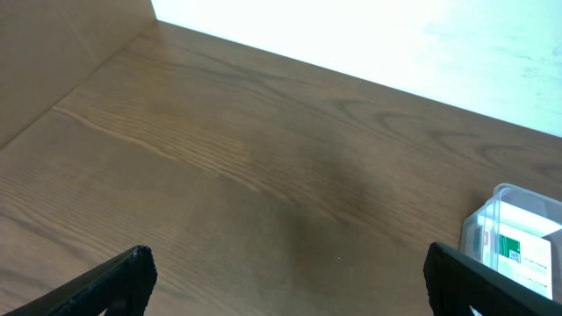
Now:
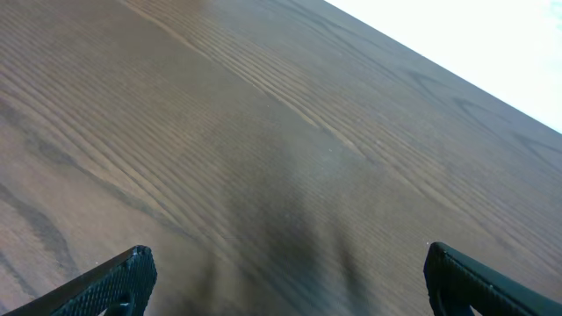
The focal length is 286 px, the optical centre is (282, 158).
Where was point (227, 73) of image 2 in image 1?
[191, 168]
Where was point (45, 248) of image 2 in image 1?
out of view
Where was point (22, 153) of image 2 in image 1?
hidden
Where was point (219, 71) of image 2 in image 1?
[185, 168]
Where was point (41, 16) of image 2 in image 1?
[66, 170]
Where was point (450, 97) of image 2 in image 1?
[371, 115]
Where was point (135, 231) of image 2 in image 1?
[159, 302]
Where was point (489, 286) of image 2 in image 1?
on the gripper
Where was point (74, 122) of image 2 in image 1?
[109, 245]
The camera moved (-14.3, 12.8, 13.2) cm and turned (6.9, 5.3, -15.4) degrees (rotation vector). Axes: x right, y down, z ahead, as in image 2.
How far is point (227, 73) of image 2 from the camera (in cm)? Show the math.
Same point in image 1: (191, 168)
Lens distortion: small
With the camera's turn undone = (191, 168) rotated by (-6.9, -5.3, 15.4) degrees = (156, 174)
Parallax in y = 174 - 73 = 101 px
Pixels from centre = 174 - 158 = 16 px
Depth = (focal length · move down - pixels from centre · move ahead) / parallax = (286 · 12.8 - 16 · 13.2) / 101 = (3660.8 - 211.2) / 101 = 3449.6 / 101 = 34.2 cm
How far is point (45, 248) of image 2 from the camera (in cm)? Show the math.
Same point in image 1: out of view, so can't triangulate
Depth ≈ 18.2 cm
